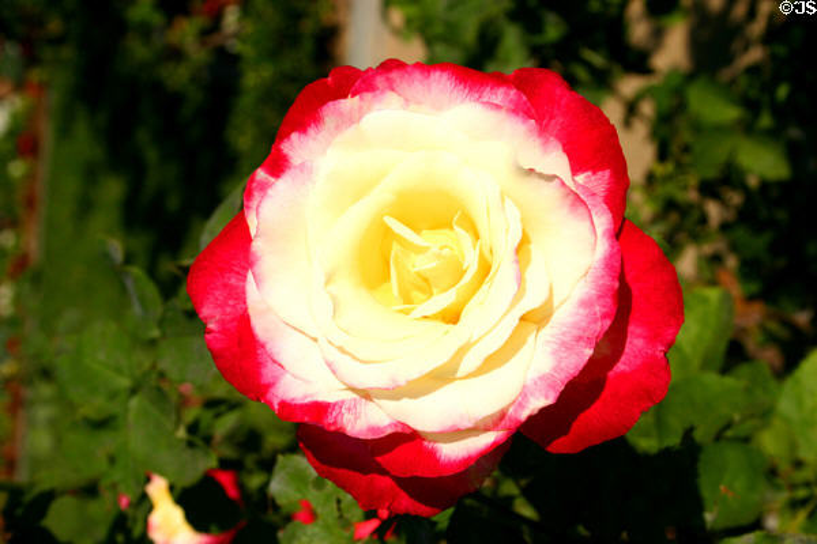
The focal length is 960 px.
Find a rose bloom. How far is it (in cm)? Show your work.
Position in the image: (437, 280)
Opposite edges: (188, 284), (674, 272)
Size in pixels = sqrt((674 - 188)**2 + (284 - 272)**2) = 486 px
True size ~ 11.0 cm
Depth = focal length * true size / size in pixels = 960 * 11.0 / 486 = 21.7 cm
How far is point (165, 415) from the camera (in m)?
0.311
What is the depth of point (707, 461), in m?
0.303
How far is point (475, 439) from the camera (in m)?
0.210
